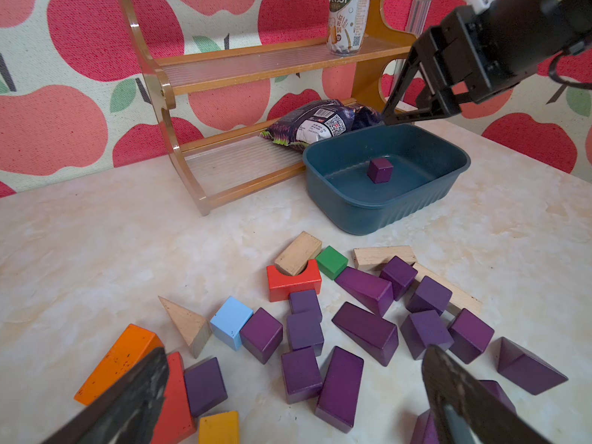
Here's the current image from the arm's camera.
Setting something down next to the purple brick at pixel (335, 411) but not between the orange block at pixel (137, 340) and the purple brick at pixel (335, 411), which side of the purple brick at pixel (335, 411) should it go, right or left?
right
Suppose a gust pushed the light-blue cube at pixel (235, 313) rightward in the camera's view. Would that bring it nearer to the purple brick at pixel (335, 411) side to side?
yes
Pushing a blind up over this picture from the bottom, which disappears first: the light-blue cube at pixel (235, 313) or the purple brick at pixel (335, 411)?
the purple brick
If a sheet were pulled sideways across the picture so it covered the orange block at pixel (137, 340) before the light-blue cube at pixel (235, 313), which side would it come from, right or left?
left
